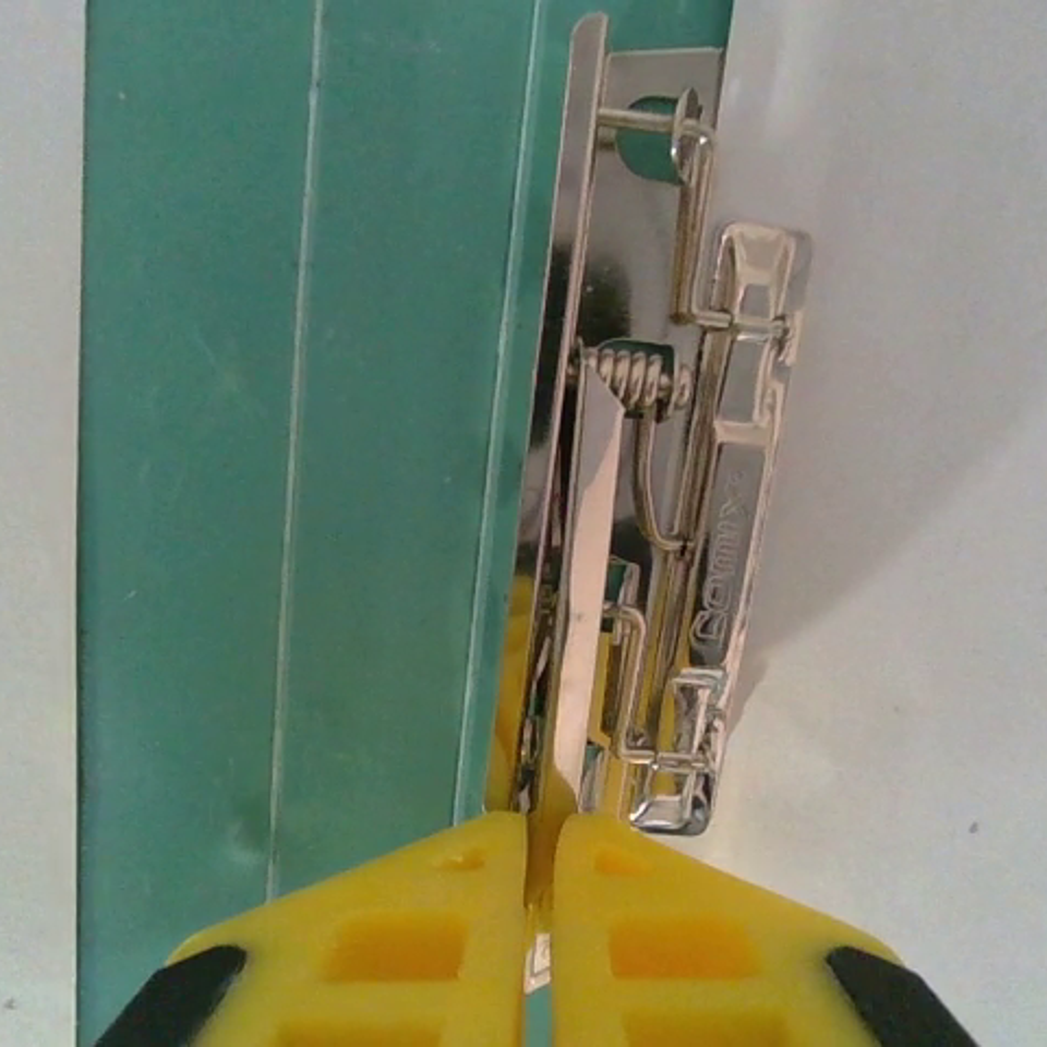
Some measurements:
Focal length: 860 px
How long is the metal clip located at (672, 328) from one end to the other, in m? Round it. around 0.08 m
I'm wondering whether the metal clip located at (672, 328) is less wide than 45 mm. yes
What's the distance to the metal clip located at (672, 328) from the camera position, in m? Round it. around 0.08 m
